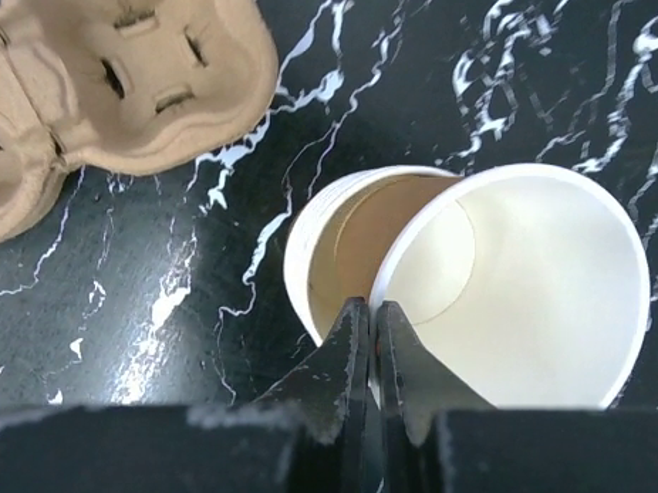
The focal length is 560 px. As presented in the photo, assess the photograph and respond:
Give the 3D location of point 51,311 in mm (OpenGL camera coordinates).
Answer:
(-154, -36, -323)

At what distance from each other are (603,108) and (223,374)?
31.6 cm

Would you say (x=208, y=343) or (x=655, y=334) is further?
(x=655, y=334)

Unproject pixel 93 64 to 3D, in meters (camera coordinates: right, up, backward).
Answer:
(-0.114, 0.089, -0.279)

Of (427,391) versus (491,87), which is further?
(491,87)

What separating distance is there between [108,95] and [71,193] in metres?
0.07

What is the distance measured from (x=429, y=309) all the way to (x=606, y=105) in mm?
258

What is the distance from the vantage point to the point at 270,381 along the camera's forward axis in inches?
13.89

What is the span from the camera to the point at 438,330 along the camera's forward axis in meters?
0.22

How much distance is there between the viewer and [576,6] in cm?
36.8

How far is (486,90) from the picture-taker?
0.36 m

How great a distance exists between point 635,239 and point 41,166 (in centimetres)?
23.6

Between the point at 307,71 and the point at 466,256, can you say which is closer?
the point at 466,256

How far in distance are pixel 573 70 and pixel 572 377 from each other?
0.28m

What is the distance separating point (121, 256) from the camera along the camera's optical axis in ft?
1.07

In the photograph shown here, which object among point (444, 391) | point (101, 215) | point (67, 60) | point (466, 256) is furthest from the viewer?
point (101, 215)

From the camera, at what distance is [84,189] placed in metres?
0.32

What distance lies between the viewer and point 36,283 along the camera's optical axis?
32.0cm

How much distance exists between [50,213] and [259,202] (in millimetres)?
113

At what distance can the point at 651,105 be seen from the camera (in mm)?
388

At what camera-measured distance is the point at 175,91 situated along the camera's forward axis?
299 mm

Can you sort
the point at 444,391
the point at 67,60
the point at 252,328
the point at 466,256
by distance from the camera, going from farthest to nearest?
the point at 252,328, the point at 67,60, the point at 466,256, the point at 444,391

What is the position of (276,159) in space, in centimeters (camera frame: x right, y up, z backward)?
(-3.1, 5.2, -33.9)
